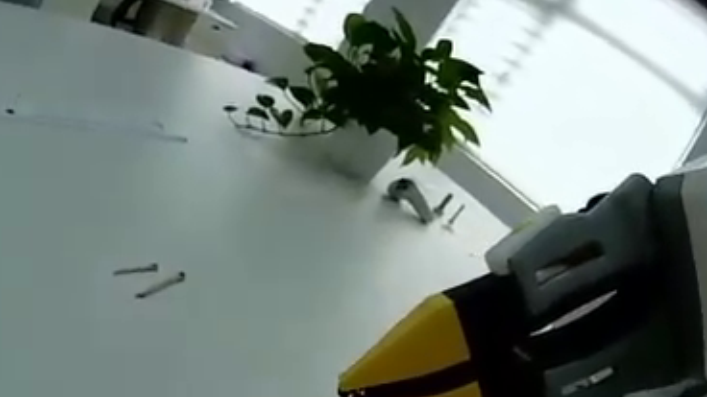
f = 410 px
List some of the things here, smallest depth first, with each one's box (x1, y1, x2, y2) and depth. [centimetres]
green potted plant: [225, 10, 490, 180], 74.8 cm
gray metal part: [386, 178, 438, 224], 89.8 cm

